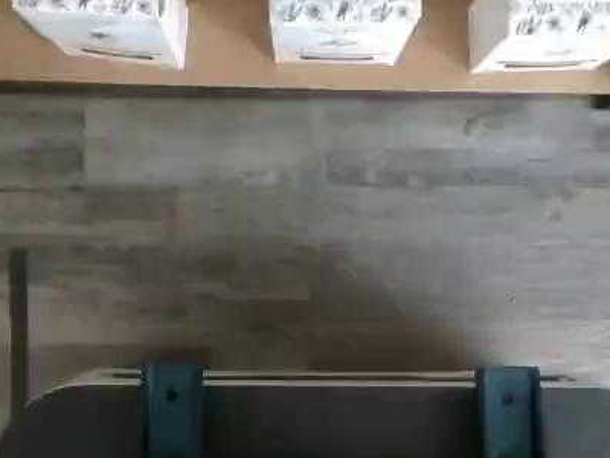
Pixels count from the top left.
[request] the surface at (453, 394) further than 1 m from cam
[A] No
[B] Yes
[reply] A
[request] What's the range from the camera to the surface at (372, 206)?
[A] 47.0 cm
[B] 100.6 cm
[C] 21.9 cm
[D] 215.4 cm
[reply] B
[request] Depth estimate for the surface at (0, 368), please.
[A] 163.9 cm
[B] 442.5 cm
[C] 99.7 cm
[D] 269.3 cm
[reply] C
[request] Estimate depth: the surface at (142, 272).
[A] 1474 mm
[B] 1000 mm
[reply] B
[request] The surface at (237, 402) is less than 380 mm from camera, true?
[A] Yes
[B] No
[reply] B
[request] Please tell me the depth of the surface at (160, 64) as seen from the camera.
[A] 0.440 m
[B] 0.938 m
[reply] B
